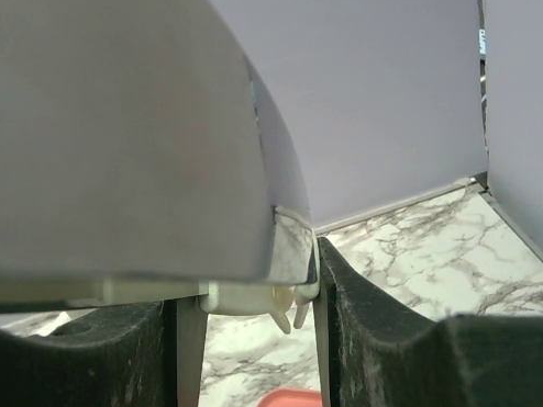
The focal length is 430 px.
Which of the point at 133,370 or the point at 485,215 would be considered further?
the point at 485,215

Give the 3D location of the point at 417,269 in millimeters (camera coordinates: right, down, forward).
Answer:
(214, 97, 629)

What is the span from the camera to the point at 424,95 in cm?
65.9

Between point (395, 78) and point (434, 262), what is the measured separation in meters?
0.281

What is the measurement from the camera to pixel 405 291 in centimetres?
60.5

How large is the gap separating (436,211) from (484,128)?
0.160 meters

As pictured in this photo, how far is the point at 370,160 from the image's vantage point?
71.2 cm

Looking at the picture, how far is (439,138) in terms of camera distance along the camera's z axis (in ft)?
2.316

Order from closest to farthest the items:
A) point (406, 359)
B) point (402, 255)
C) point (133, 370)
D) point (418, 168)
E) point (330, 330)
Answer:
point (406, 359) < point (133, 370) < point (330, 330) < point (402, 255) < point (418, 168)

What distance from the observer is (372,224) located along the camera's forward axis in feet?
2.391

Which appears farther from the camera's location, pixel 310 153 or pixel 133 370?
pixel 310 153

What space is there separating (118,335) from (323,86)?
599 mm

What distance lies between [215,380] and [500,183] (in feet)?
1.801

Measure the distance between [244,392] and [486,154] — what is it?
0.552 m

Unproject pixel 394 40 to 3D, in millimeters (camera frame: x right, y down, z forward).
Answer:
(176, -235, 606)

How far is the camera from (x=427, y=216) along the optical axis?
2.311ft

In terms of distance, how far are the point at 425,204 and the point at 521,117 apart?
8.12 inches

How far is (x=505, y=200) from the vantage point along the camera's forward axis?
692 millimetres

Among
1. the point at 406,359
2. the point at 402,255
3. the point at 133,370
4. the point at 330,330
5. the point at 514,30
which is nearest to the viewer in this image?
the point at 406,359

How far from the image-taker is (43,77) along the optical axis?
0.071 meters

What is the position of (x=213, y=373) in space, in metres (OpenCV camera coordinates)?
(-0.078, 0.232, 0.595)

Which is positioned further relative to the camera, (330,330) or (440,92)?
(440,92)

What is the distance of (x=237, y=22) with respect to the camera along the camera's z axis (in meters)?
0.569
